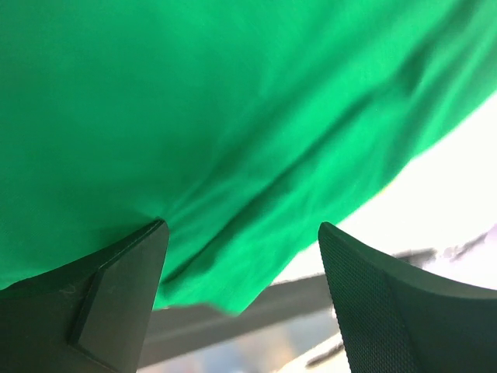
(1) How much further along its pointing direction must the tool tip go to reach the level of the green t-shirt at pixel (218, 118)? (Unit: centimetres)
Solution: 1.3cm
(2) Which way, and how far, should the hand shift sideways to be centered on the green t-shirt at pixel (218, 118)? (Unit: centimetres)
Solution: left: 0.8cm
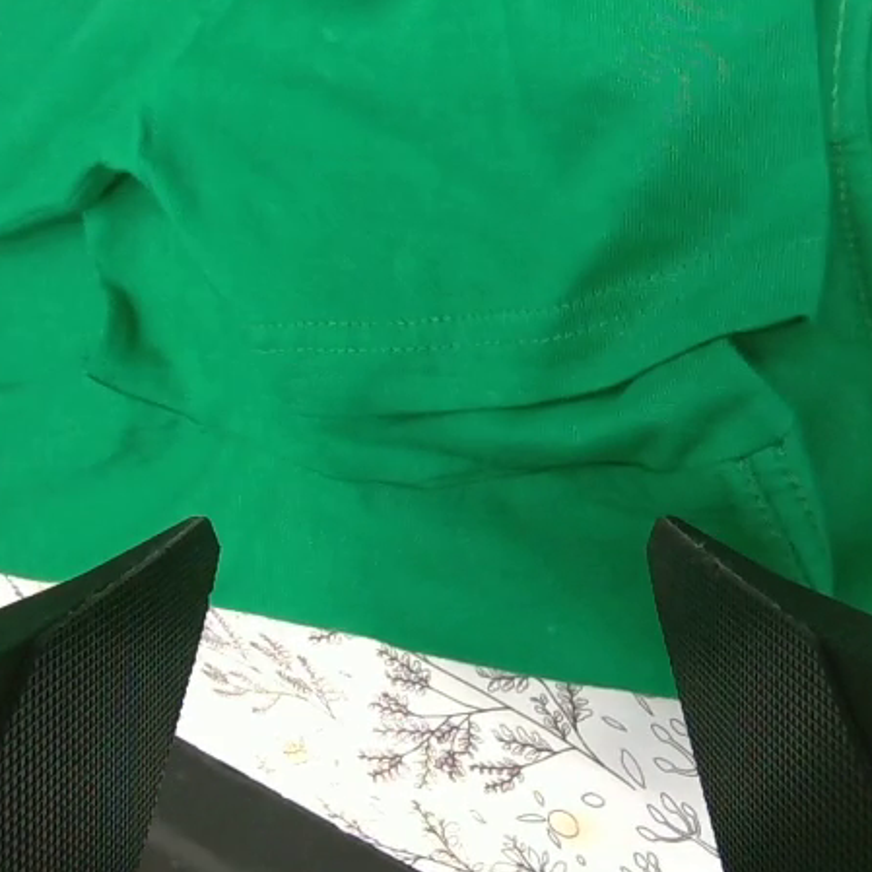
(3) How much further along its pointing direction must the tool tip go to reach the level of the green t-shirt at pixel (434, 274)? (Unit: centimetres)
Solution: 6.2cm
(4) Which way, and how far, should the hand shift sideways to be centered on the bare floral cloth at pixel (503, 783)? (Unit: centimetres)
Solution: right: 2.1cm
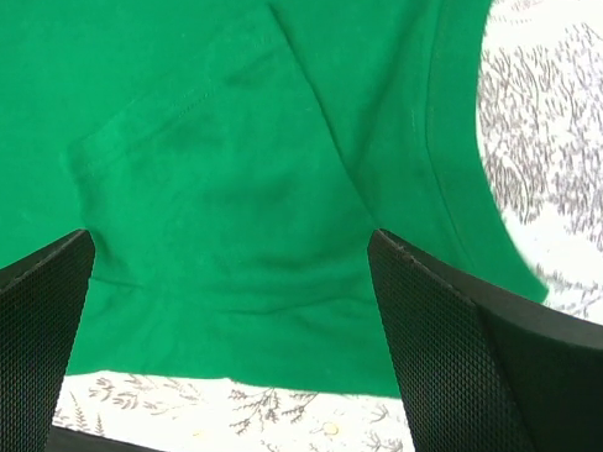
(5) How much further along its pointing direction must the tool tip go to reach the level of the green t-shirt at pixel (215, 72)? (Unit: centimetres)
Solution: 12.5cm
(6) Which way, and how far, should the hand shift sideways to be centered on the bare floral cloth at pixel (552, 96)? (Unit: centimetres)
Solution: right: 13.4cm
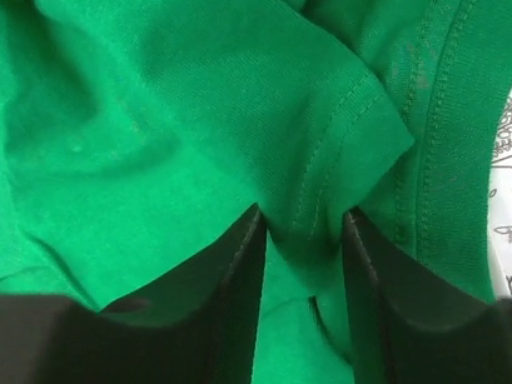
(7) How much further along its pointing direction must the tool tip go to reach the level of the green t-shirt at pixel (190, 33)? (Unit: centimetres)
Solution: 1.9cm
(8) Which way, and how far, should the hand shift sideways to be centered on the green t-shirt at pixel (190, 33)? (Unit: centimetres)
Solution: left: 2.7cm
